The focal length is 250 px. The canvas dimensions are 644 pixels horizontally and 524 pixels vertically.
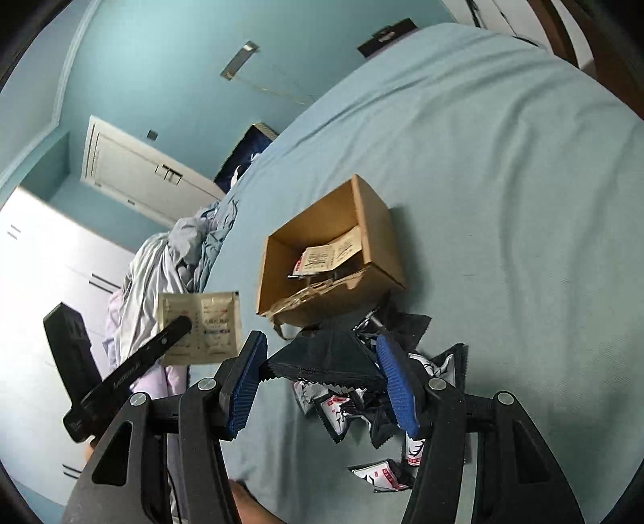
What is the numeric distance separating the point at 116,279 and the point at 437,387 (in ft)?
7.355

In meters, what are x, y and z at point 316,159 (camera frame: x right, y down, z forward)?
(-0.010, -0.254, 0.513)

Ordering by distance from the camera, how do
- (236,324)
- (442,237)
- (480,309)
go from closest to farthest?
(480,309)
(442,237)
(236,324)

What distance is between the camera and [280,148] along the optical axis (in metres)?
0.776

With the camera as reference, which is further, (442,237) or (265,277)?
(265,277)

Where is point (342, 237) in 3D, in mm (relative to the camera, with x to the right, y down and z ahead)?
(29, -49, 338)

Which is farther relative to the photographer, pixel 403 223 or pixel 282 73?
pixel 282 73

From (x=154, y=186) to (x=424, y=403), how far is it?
2.607 metres

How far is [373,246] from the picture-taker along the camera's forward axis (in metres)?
0.222

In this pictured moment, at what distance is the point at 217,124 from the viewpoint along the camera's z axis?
5.103ft

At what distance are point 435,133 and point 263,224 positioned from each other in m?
0.428

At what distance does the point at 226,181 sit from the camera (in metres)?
1.910

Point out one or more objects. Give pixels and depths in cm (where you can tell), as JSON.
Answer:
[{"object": "black snack packet", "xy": [322, 356]}, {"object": "blue bedsheet", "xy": [503, 201], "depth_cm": 18.5}]

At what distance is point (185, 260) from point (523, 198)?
0.899m

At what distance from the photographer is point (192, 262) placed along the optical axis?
79.4cm

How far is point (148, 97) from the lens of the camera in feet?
4.026

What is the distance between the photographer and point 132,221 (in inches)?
78.94

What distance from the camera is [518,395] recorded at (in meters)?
0.125
